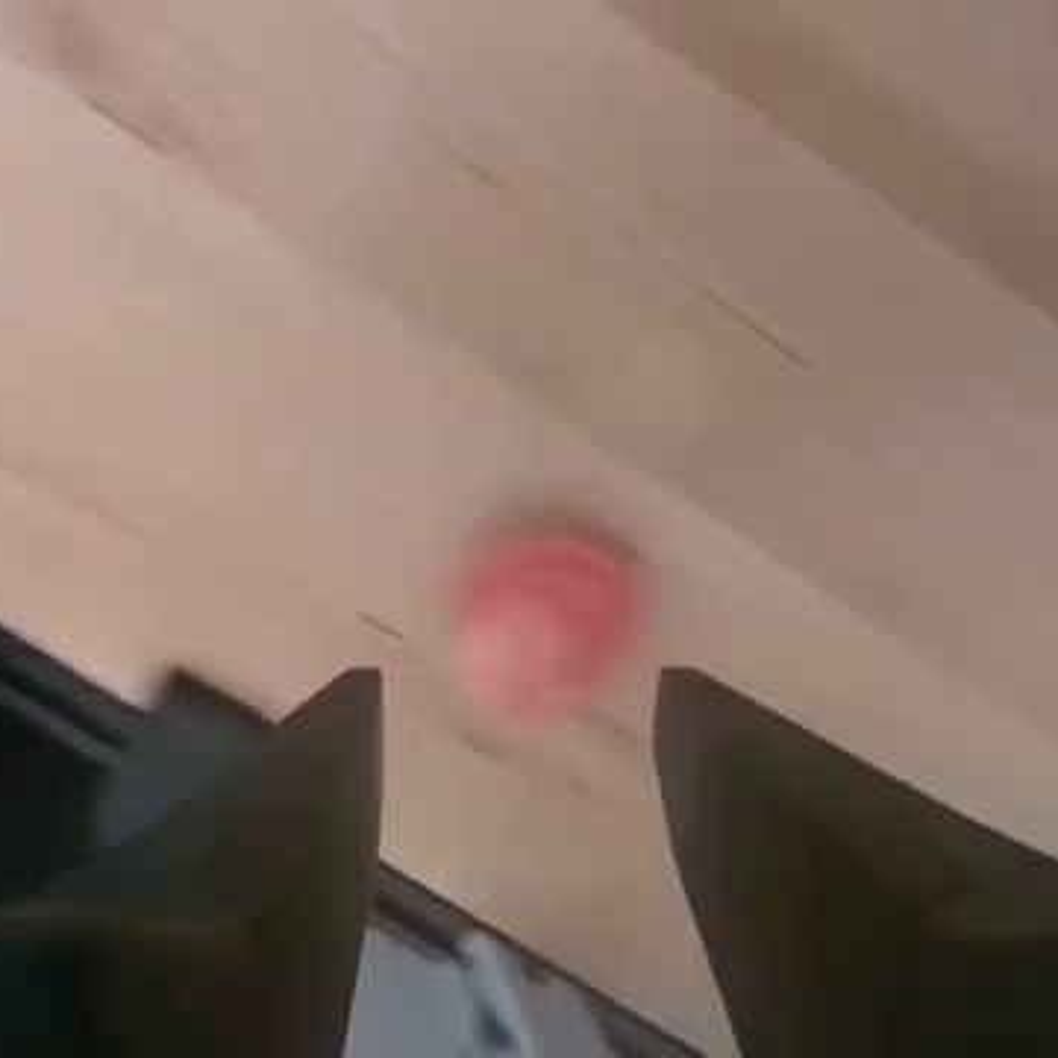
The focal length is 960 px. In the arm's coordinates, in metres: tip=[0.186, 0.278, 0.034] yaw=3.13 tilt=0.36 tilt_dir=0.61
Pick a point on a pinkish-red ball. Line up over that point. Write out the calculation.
Pinkish-red ball: at (548, 621)
Spot straight below the gripper: (607, 484)
Error right in the picture ≈ -0.006 m
Error up in the picture ≈ -0.018 m
Picture right, in the arm's axes = (cos(yaw), sin(yaw)) = (cos(3.13), sin(3.13)) = (-1.000, 0.012)
Picture up, in the arm's axes = (-sin(yaw), cos(yaw)) = (-0.012, -1.000)
Move = error right * picture right + error up * picture up = -0.006 * (-1.000, 0.012) + (-0.018) * (-0.012, -1.000) = (0.006, 0.018) m
New position = tip + move = (0.186, 0.278) + (0.006, 0.018) = (0.192, 0.296) m
Length of the move = sqrt(0.006^2 + 0.018^2) = 0.019 m
Lined up before moving (within 0.02 m)? 0.019 < 0.02, so yes
